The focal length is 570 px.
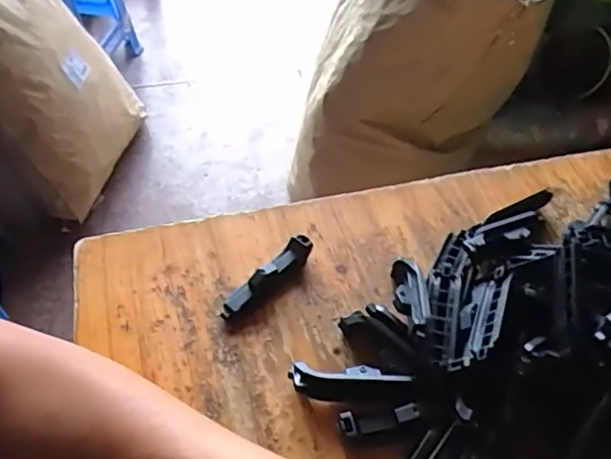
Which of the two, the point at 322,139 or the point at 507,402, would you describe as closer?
the point at 507,402

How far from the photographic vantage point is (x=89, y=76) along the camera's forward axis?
1.232 m

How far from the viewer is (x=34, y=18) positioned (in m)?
1.064

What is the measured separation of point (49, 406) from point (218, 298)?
13.1 cm

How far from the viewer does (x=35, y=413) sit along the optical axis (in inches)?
9.87

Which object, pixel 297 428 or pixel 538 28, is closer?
pixel 297 428

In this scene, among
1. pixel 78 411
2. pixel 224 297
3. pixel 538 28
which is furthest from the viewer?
pixel 538 28

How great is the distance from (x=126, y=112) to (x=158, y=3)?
2.072 feet

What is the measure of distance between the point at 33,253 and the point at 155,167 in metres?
0.381

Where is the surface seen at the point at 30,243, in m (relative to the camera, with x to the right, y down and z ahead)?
(-0.588, 0.030, 1.205)

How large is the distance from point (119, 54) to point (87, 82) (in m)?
0.465

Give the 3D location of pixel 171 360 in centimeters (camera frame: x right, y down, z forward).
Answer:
(-7.9, 7.8, 33.3)

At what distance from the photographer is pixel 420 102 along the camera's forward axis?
98.0 centimetres

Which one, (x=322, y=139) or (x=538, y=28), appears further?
(x=322, y=139)

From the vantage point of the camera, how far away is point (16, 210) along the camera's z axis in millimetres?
1174

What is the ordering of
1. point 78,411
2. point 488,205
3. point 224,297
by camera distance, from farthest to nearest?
point 488,205
point 224,297
point 78,411

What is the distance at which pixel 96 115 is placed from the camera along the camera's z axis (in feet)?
4.157

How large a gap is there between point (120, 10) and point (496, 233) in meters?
1.418

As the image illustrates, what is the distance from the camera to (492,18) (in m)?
0.847

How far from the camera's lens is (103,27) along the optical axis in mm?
1600

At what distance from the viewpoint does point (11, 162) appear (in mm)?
1130

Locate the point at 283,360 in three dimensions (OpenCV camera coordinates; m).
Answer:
(-0.013, 0.078, 0.338)

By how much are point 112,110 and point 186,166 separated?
22.8 cm
